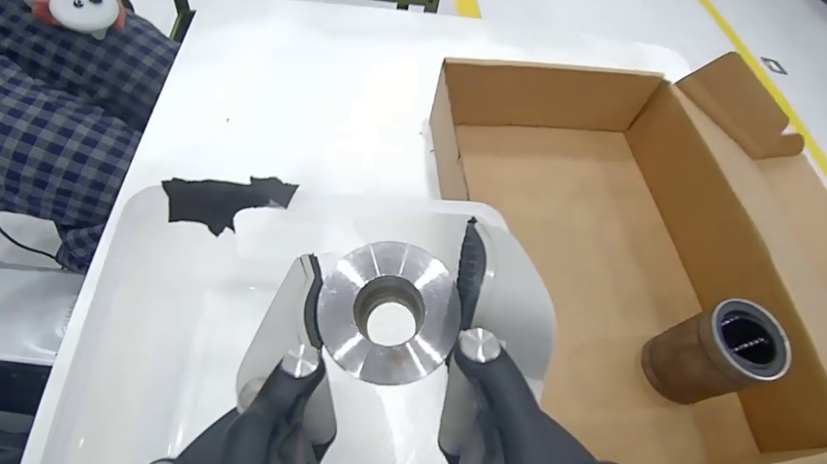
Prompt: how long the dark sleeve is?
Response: 0.087 m

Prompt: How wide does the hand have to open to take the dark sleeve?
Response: 0.052 m

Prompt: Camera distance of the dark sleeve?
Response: 0.222 m

